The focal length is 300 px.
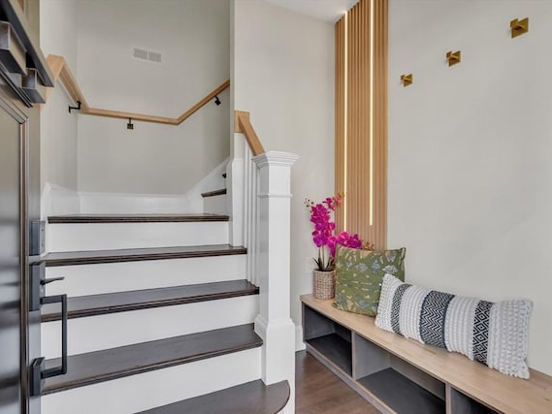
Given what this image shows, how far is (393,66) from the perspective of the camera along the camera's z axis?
203 centimetres

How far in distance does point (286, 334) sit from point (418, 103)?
5.21 feet

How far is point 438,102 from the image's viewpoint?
173cm

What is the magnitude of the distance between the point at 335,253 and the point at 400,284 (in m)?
0.66

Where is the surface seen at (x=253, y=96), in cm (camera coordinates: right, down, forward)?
(-17, -85, 229)

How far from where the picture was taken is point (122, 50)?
312 centimetres

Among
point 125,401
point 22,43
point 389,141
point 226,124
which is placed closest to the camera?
point 22,43

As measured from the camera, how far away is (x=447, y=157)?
168 cm

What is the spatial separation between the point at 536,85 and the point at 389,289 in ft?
4.07

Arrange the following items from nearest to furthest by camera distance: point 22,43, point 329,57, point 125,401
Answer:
point 22,43 < point 125,401 < point 329,57

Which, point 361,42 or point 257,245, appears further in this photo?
point 361,42

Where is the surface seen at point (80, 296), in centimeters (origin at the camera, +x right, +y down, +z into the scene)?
(-98, 45, 153)

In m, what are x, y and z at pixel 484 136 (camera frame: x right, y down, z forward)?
(1.07, -0.36, 1.49)

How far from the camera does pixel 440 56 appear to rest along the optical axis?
5.63ft

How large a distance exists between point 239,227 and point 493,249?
4.80ft

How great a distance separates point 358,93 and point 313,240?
1219mm

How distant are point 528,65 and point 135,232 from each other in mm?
2270

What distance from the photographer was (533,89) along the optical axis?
1.31 m

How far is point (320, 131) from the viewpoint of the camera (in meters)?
2.57

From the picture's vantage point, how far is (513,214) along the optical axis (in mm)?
1374

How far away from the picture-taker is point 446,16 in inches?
66.4

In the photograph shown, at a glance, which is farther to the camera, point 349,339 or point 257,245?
point 349,339

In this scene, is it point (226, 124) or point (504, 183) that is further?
point (226, 124)
